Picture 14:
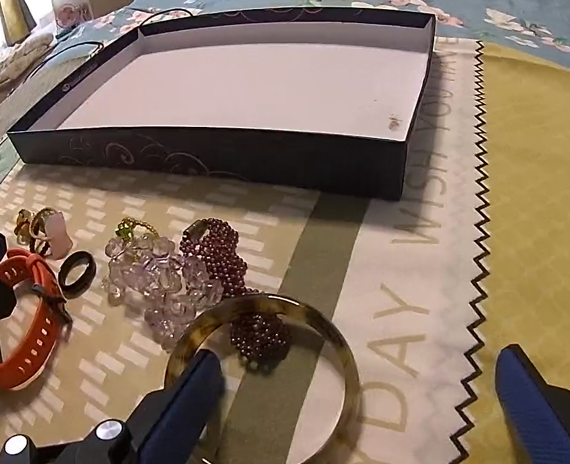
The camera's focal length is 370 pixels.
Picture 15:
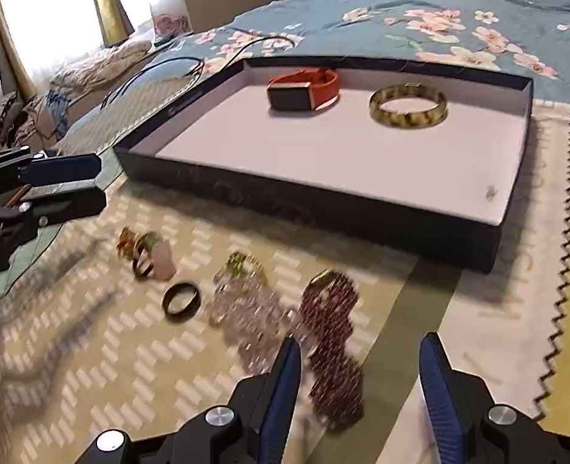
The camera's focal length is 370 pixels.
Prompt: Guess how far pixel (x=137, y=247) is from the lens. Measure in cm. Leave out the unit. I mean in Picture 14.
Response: 15.5

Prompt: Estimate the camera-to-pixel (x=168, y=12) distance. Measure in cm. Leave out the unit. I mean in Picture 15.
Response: 227.6

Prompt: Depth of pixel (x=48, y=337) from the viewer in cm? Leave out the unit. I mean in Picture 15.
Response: 19.7

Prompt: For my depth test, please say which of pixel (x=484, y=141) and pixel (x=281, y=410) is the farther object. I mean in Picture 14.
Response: pixel (x=484, y=141)

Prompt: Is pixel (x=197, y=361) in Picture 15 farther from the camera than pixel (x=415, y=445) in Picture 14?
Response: Yes

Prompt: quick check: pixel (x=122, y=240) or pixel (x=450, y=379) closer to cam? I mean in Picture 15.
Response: pixel (x=450, y=379)

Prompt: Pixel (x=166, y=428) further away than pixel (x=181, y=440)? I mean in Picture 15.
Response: Yes

